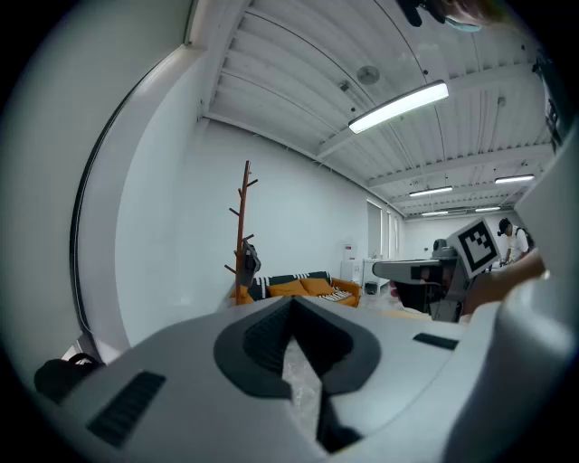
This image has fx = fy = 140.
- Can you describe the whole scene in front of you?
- I see a large indoor room with white walls and a white ceiling fitted with long bright lights, viewed through a wide, rounded lens. An orange sofa with a black-and-white striped cover stands by the far wall near a wooden coat rack with something dark hanging on it. My gripper's dark fingers are in the foreground, and a black-and-white square marker is on the right.
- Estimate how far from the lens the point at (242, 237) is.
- about 2.8 feet
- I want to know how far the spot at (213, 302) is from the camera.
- about 4.6 feet
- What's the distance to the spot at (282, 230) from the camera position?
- about 6.4 feet
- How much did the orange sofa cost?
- I can't tell the sofa's price from this photo.
